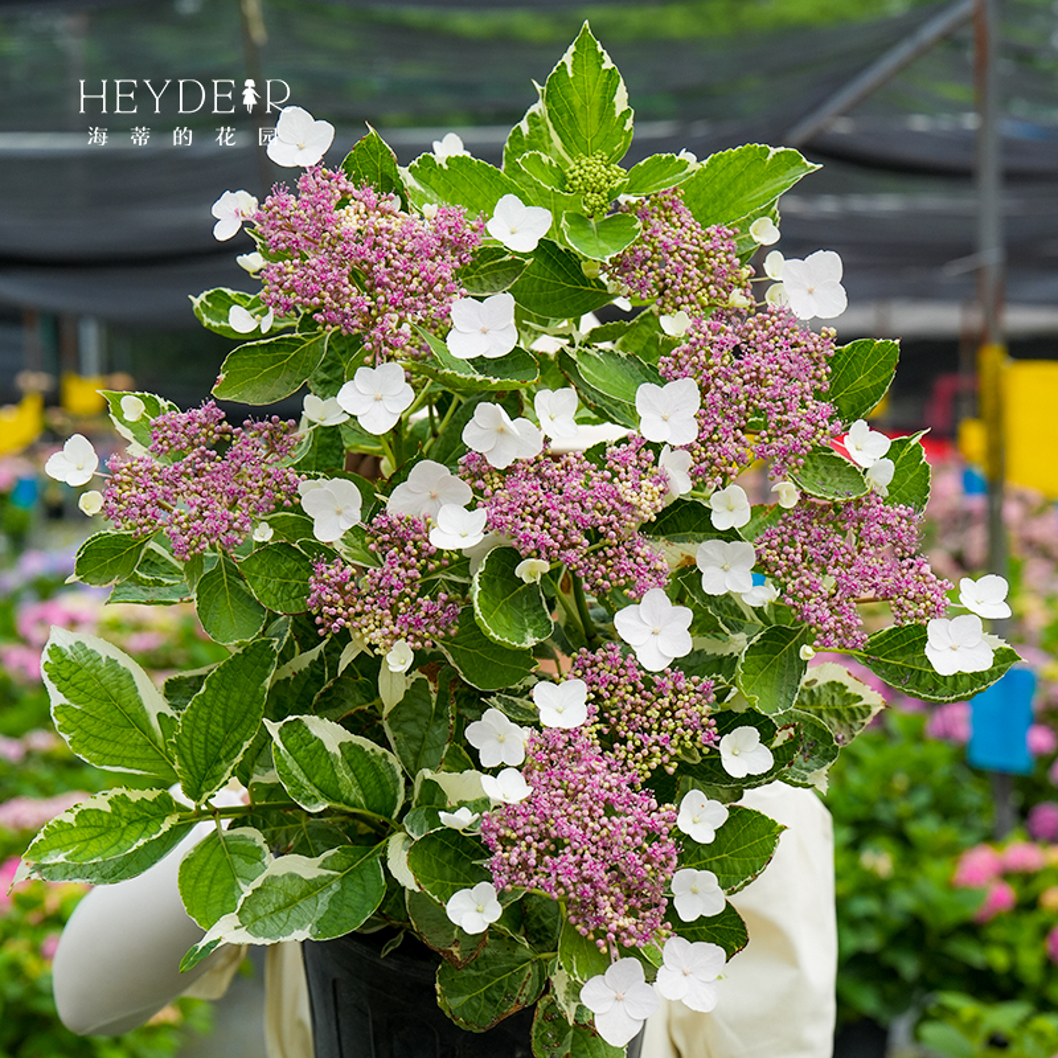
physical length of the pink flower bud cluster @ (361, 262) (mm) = 114
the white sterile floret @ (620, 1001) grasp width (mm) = 40
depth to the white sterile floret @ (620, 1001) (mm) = 872
